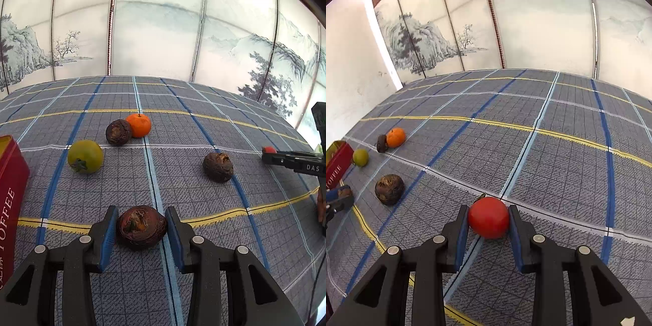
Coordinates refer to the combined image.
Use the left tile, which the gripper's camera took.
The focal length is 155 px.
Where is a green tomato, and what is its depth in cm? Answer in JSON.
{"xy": [85, 156], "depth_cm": 13.6}
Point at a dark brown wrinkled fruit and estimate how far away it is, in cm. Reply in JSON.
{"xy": [141, 225], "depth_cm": 9.9}
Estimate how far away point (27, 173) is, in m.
0.142
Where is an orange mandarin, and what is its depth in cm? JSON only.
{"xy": [139, 124], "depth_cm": 19.1}
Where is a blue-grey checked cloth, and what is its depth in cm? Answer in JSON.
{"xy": [190, 195], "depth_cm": 14.7}
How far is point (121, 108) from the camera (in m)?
0.273
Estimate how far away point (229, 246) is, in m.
0.109
